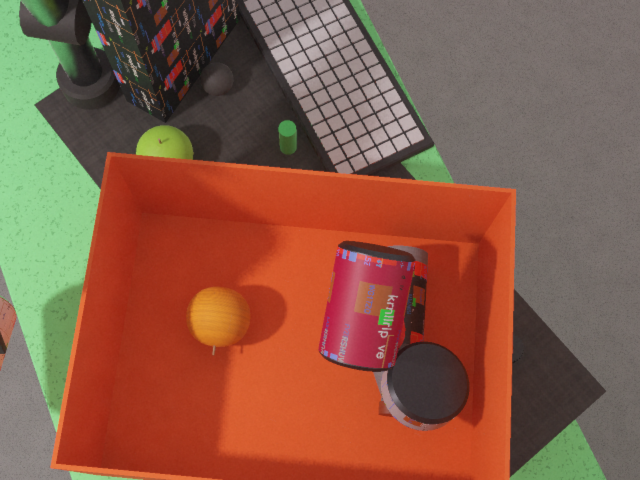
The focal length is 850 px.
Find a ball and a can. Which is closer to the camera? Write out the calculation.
Ball: at (216, 79), depth ≈ 100.5 cm
Can: at (425, 386), depth ≈ 84.0 cm
Comparison: 84.0 < 100.5
Answer: can
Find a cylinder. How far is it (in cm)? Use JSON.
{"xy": [287, 137], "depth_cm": 97.0}
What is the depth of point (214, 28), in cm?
101.1
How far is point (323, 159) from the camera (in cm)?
100.1
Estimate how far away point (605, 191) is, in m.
1.963
